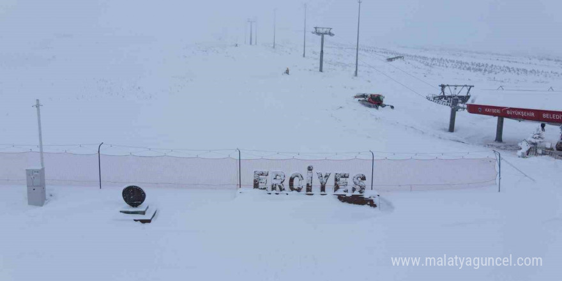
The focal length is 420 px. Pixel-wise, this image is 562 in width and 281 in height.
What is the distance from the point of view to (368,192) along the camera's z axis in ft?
53.0

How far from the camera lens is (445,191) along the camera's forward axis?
17.8 metres

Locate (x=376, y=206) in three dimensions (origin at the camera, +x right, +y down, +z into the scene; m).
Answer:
(3.65, 2.53, 15.94)

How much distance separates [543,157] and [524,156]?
1.92 m

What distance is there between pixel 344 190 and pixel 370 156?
7.43 meters

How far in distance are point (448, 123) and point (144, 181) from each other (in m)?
29.7

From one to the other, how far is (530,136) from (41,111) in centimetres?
3493

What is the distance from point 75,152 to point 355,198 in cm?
1409

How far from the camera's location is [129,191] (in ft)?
47.4

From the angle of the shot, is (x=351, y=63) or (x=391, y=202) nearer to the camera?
(x=391, y=202)

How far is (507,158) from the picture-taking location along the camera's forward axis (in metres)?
24.3

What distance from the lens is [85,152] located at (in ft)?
69.3

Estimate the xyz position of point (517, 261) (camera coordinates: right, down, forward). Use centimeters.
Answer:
(713, 365, 1257)

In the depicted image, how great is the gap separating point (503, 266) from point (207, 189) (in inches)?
427

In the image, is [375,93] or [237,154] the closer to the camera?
[237,154]

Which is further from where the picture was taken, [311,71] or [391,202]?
[311,71]

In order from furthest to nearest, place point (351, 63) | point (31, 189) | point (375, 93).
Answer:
point (351, 63) > point (375, 93) > point (31, 189)

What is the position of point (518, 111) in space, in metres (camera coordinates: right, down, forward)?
(17.63, -2.15, 30.91)

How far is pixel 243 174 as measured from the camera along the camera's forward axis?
1766 centimetres

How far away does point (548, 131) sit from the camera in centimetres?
3584

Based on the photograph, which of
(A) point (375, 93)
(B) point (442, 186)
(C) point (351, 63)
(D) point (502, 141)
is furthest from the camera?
(C) point (351, 63)

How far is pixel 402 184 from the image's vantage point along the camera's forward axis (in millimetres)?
17719

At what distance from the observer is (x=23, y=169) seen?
55.7 feet
